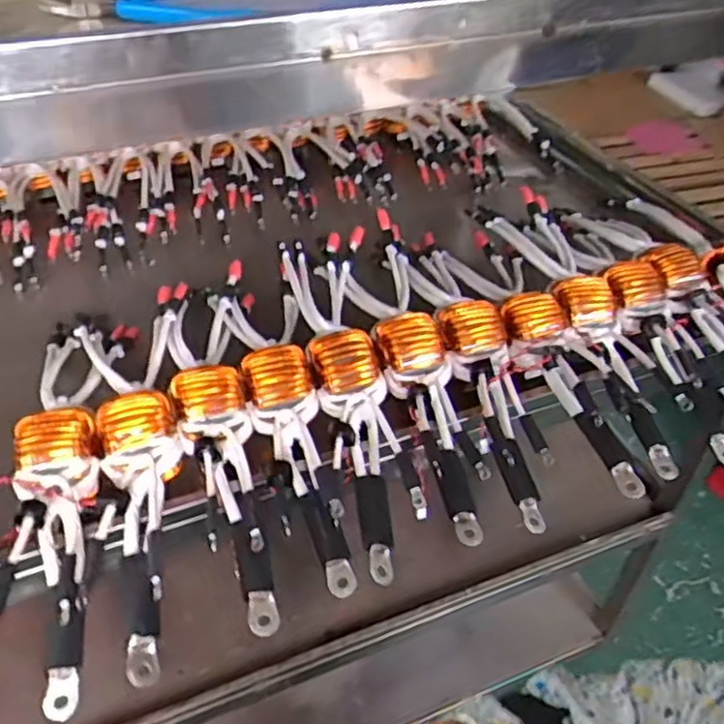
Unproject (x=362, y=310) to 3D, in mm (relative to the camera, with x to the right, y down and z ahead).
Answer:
(1, -59, 763)

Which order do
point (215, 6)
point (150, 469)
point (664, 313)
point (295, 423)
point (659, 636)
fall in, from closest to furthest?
1. point (215, 6)
2. point (150, 469)
3. point (295, 423)
4. point (664, 313)
5. point (659, 636)

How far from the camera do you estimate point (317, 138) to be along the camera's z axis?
1.123m

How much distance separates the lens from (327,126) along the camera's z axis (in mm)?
1108

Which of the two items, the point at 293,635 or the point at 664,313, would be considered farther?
the point at 293,635

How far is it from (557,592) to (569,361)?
98.2cm

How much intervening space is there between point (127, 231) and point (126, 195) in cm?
6.8

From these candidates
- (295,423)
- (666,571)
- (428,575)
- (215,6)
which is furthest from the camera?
(666,571)

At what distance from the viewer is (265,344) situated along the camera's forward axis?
706mm

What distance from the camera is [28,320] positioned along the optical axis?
86.3 cm

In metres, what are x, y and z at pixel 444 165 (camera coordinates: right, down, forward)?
(0.130, -0.308, 1.054)

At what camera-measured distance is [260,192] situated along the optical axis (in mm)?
996

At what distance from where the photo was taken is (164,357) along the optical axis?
0.692 m

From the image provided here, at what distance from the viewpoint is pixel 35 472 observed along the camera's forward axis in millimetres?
573

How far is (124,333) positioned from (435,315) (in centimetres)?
36.9

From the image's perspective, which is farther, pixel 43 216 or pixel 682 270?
pixel 43 216

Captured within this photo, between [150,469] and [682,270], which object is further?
[682,270]

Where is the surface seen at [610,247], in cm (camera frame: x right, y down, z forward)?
(32.5, -15.0, 87.9)

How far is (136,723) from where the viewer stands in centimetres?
85.7

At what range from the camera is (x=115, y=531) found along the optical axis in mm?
556

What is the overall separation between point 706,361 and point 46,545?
680 mm

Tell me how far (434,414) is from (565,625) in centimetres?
102.4

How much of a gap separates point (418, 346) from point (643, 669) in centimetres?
37.5
